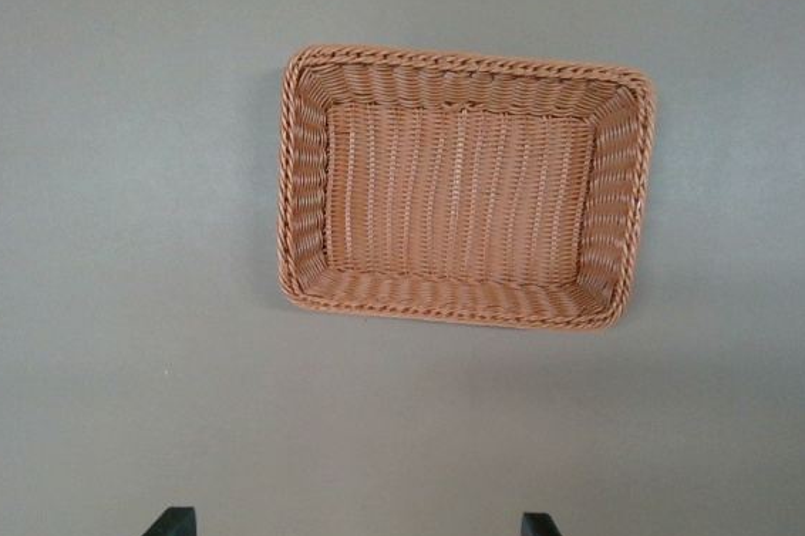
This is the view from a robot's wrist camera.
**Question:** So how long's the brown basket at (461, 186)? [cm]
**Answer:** Best guess, 34.3 centimetres.

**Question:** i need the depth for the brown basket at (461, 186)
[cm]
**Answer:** 57.4 centimetres.

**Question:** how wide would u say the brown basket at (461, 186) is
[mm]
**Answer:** My estimate is 245 millimetres.

